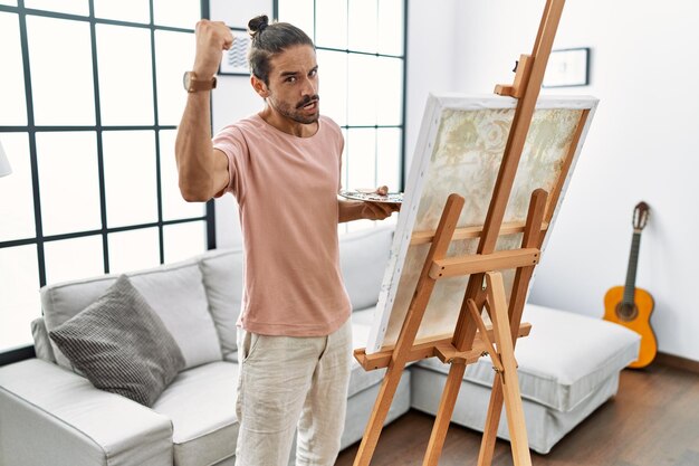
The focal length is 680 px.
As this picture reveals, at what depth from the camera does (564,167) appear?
1.75m

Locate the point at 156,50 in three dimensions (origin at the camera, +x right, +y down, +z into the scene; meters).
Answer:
(-0.83, -0.79, 2.92)

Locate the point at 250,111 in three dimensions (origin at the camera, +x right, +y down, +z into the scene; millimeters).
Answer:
(-483, -595, 3303)

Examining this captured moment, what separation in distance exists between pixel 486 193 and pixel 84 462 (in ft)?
4.55

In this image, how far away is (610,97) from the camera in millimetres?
3922

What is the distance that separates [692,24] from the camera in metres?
3.57

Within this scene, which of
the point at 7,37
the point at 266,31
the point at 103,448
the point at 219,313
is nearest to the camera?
the point at 266,31

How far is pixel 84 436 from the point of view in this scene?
77.4 inches

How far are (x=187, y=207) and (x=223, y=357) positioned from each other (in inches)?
29.0

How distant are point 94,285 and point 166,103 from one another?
0.91m

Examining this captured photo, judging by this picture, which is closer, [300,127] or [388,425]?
[300,127]

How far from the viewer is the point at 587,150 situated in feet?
13.2

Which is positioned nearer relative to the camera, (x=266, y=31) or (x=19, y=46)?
(x=266, y=31)

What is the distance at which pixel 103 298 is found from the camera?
2.41m

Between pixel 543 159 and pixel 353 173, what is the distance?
240 cm

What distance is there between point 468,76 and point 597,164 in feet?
3.62

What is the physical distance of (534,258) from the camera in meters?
1.70

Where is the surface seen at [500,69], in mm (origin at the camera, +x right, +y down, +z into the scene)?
(991, -1067, 4426)

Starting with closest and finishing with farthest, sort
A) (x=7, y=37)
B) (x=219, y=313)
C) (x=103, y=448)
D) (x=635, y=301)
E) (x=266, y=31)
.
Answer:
(x=266, y=31), (x=103, y=448), (x=7, y=37), (x=219, y=313), (x=635, y=301)

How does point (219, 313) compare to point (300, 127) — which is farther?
point (219, 313)

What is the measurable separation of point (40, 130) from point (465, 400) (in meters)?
2.08

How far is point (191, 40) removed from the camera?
3.06 m

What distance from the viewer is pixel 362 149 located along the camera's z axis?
4.09 meters
